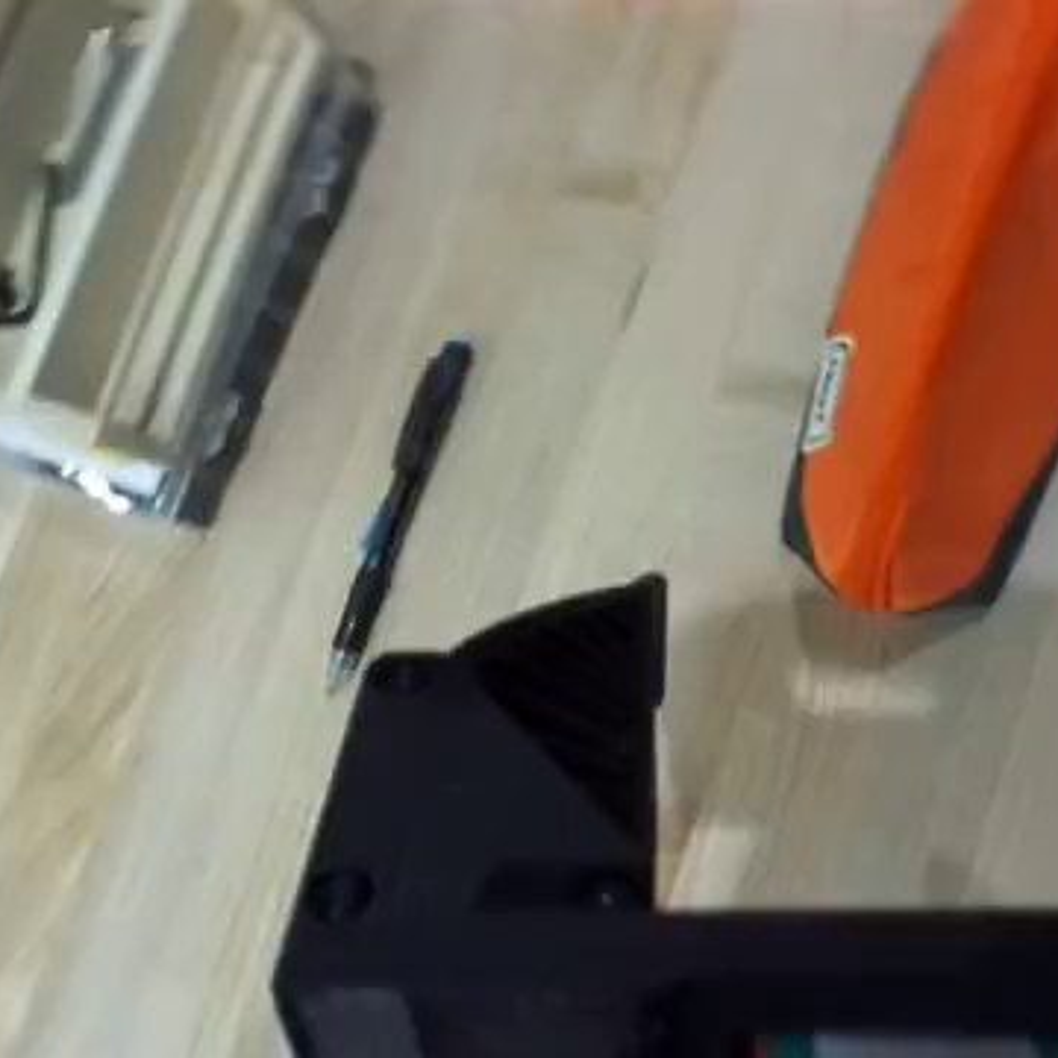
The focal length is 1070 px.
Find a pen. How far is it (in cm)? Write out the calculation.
Pixel: (404, 504)
Edges: (329, 682), (458, 339)
Apparent span = sqrt((458 - 329)**2 + (682 - 339)**2) = 366 px
Real span ~ 14.2 cm
Depth = focal length * real span / apparent span = 1070 * 14.2 / 366 = 41.5 cm
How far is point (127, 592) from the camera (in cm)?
44.4
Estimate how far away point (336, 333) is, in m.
0.441
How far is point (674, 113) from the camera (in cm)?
42.4
